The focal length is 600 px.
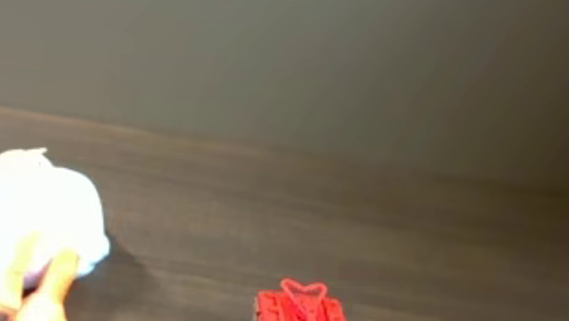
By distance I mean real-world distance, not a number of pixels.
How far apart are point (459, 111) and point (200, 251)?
0.342 m

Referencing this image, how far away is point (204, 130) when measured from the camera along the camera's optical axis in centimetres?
62.5

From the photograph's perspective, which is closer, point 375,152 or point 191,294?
point 191,294

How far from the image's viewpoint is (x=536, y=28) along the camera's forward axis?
62.3 centimetres

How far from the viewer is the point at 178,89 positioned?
600 millimetres

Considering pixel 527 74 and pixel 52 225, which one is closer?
pixel 52 225

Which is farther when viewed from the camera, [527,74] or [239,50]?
[527,74]

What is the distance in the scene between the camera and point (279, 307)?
307mm

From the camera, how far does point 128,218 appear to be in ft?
1.517

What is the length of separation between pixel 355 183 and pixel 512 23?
221mm

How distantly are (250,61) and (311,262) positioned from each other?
224 mm

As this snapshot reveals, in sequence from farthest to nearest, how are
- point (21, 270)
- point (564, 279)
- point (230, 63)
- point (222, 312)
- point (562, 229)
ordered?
point (562, 229) → point (230, 63) → point (564, 279) → point (222, 312) → point (21, 270)

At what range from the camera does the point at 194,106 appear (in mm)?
611

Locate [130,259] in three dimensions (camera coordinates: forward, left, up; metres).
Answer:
(0.418, 0.110, -0.070)

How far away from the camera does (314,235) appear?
0.511 metres

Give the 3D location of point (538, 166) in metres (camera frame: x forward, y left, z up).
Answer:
(0.701, -0.279, -0.007)

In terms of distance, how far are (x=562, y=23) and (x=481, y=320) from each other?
1.080 ft

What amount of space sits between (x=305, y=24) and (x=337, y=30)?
3.2cm

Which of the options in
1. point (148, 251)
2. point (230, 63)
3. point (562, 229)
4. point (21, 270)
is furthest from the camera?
point (562, 229)

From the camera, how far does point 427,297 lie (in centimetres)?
46.8

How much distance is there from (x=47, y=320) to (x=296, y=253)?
21.1cm

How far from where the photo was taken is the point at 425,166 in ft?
2.237

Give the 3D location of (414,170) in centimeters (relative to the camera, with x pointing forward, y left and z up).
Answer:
(68.2, -14.1, -1.1)
